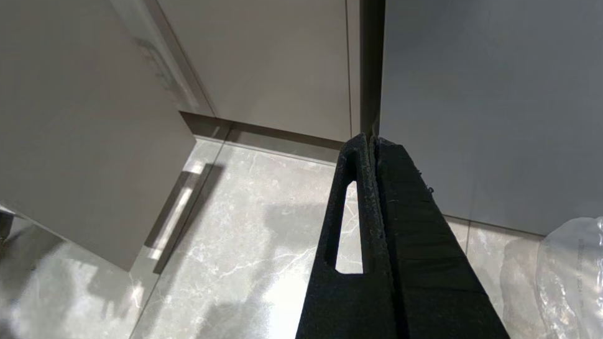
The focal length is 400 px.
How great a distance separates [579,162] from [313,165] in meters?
0.577

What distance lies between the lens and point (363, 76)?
67.2 centimetres

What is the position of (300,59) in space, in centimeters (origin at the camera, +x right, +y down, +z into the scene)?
(0.0, -18.2, 66.7)

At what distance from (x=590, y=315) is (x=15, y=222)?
3.973ft

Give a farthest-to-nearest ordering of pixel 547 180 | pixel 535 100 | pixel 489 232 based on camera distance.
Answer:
pixel 489 232, pixel 547 180, pixel 535 100

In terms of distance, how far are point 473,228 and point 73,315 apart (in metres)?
0.835

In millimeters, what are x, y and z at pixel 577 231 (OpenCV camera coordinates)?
(472, 106, 640)

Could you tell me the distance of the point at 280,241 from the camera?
89.2 centimetres

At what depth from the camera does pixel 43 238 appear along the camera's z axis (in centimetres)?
96.4

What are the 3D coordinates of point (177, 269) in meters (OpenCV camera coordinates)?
(-0.262, 0.214, 0.886)

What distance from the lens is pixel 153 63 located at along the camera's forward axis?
31.87 inches

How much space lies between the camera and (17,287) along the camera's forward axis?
35.93 inches

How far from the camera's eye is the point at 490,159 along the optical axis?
1.939 ft

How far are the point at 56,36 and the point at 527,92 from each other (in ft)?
1.917

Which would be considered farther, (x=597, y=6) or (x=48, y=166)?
(x=48, y=166)

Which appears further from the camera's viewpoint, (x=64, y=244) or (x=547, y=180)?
(x=64, y=244)

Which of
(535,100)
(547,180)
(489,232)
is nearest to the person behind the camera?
(535,100)

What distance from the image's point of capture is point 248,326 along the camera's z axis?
2.659 feet

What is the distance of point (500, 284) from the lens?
0.705 metres

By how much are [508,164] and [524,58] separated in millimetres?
216

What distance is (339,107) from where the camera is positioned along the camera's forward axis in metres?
0.749

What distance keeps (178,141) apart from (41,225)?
30.5 centimetres

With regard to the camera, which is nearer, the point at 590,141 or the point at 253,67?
the point at 590,141
